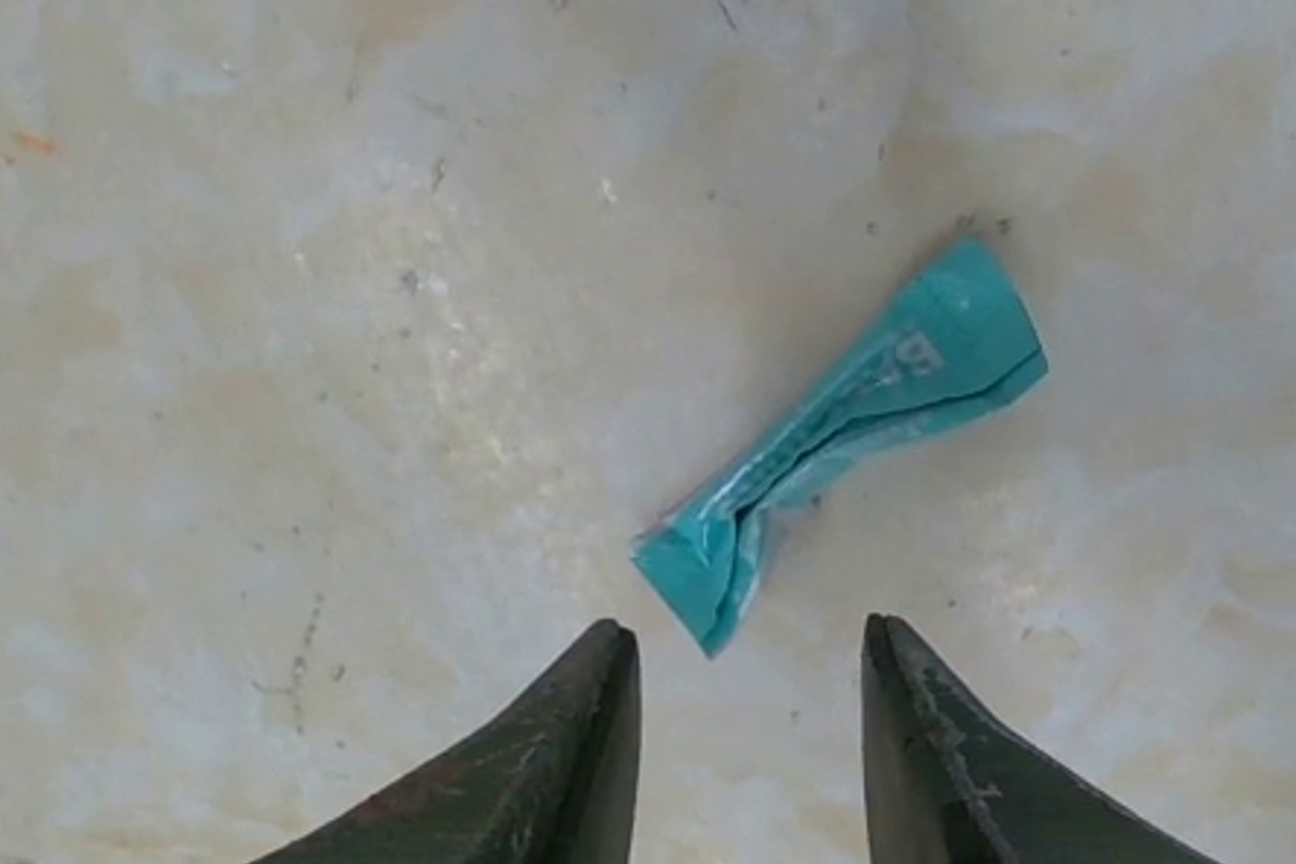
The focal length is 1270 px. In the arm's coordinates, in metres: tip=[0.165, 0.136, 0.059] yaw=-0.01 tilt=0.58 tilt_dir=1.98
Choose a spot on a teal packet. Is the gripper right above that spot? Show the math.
Teal packet: at (941, 363)
Where the gripper would land: (839, 501)
Offset right in the image ≈ 0.016 m
Offset up in the image ≈ 0.025 m
Image right, in the arm's axes = (cos(yaw), sin(yaw)) = (cos(-0.01), sin(-0.01)) = (1.000, -0.010)
Image up, in the arm's axes = (-sin(yaw), cos(yaw)) = (0.010, 1.000)
Move = offset right × image right + offset up × image up = 0.016 × (1.000, -0.010) + 0.025 × (0.010, 1.000) = (0.016, 0.025) m
Goal = tip + move = (0.165, 0.136) + (0.016, 0.025) = (0.181, 0.161) m
Length of the move = √(0.016² + 0.025²) = 0.030 m
Lined up (within 0.02 m)? 0.030 ≥ 0.02, so no
